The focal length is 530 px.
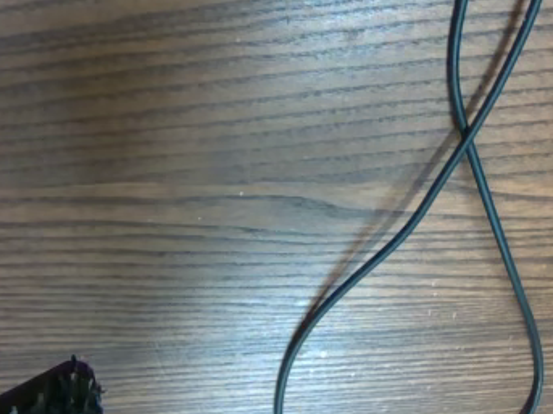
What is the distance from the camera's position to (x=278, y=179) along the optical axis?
0.689 ft

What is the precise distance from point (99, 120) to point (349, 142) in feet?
0.301

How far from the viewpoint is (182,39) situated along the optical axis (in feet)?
0.621

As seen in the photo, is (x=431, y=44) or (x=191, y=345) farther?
(x=191, y=345)

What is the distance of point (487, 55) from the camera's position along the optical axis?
195 millimetres

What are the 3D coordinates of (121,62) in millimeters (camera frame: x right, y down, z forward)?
(-53, -51, 192)

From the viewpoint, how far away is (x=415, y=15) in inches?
7.43

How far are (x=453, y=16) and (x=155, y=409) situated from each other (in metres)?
0.212

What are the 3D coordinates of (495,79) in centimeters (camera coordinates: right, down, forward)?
(8.7, -5.1, 19.8)

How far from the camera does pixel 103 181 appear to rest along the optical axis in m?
0.207

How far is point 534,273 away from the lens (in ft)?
0.765

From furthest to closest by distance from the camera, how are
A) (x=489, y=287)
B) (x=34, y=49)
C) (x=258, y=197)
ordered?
(x=489, y=287), (x=258, y=197), (x=34, y=49)

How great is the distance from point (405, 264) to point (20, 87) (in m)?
0.162

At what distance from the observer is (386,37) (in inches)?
7.53

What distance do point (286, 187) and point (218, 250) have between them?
38mm

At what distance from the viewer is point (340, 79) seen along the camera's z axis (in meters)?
0.197

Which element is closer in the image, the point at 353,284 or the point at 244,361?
the point at 353,284

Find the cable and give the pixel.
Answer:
[466, 144]
